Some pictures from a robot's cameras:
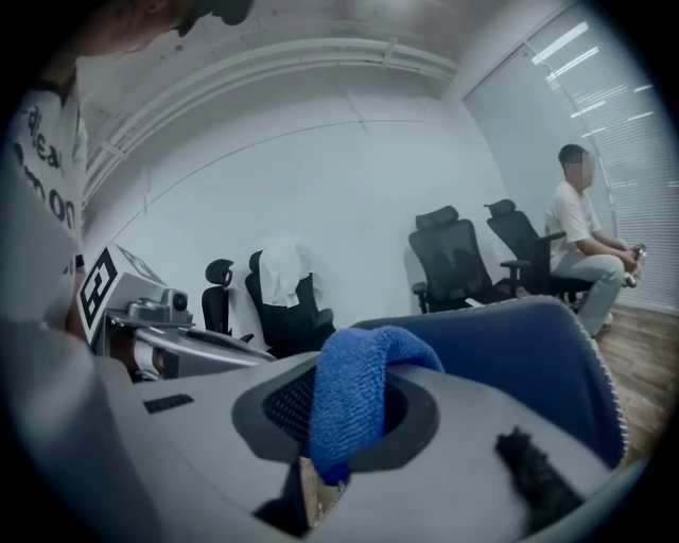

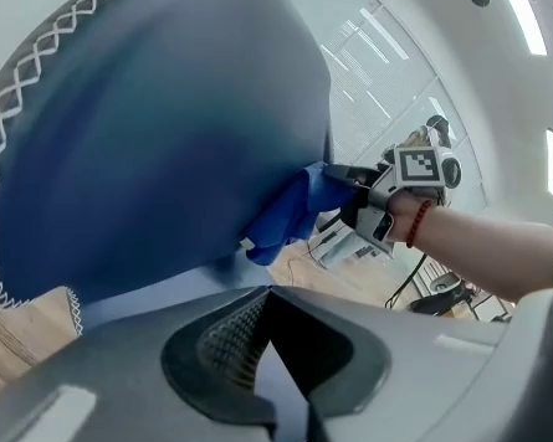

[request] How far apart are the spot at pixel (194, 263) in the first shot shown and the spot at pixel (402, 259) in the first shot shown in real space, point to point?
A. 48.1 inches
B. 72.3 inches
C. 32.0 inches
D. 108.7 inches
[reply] B
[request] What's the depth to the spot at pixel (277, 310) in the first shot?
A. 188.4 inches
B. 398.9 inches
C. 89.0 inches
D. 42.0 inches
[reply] D
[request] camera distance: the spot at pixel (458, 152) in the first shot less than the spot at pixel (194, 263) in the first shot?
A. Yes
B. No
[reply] B
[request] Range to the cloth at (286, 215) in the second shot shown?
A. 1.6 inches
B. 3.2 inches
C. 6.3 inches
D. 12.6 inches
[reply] D
